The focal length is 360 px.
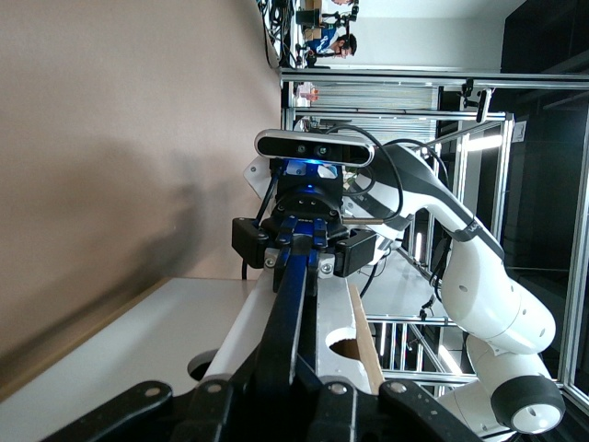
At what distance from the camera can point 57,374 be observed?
21.5 cm

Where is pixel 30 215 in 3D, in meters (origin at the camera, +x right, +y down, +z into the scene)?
(-0.158, -0.005, 0.210)

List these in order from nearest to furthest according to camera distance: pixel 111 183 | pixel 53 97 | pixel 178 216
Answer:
1. pixel 53 97
2. pixel 111 183
3. pixel 178 216

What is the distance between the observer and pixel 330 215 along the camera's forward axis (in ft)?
0.957

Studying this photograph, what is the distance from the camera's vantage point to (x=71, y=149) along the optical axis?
0.793 ft

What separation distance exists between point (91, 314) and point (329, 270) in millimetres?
188

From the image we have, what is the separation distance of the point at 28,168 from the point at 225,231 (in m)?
0.445

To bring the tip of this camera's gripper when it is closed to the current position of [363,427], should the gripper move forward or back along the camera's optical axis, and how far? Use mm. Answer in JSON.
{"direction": "back", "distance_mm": 67}

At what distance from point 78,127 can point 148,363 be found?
0.169m

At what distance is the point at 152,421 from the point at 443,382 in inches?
61.03

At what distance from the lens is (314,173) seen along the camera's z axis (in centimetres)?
31.3

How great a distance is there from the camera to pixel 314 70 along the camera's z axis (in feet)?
4.238

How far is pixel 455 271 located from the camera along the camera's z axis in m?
0.544

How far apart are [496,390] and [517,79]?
113.4 cm

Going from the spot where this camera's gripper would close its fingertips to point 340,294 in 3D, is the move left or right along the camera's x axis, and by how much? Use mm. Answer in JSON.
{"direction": "right", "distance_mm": 35}

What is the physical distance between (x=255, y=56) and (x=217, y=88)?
13.55 inches

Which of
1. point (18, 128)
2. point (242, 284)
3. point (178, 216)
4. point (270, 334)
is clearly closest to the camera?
point (270, 334)

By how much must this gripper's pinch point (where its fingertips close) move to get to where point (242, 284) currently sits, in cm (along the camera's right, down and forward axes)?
(-4.8, 0.0, 21.6)

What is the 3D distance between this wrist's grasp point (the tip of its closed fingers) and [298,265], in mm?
52

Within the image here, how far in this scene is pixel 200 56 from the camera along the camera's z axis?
482 millimetres

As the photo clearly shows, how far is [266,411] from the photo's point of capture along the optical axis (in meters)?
0.108

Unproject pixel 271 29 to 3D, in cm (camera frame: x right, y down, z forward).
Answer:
(-7.9, -58.4, 106.1)

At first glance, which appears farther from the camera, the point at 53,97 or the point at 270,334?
the point at 53,97

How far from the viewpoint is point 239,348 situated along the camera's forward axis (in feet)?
0.488

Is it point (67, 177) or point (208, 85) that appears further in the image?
point (208, 85)

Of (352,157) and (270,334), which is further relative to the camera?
(352,157)

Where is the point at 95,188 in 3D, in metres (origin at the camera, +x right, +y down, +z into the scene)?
(-0.154, -0.028, 0.269)
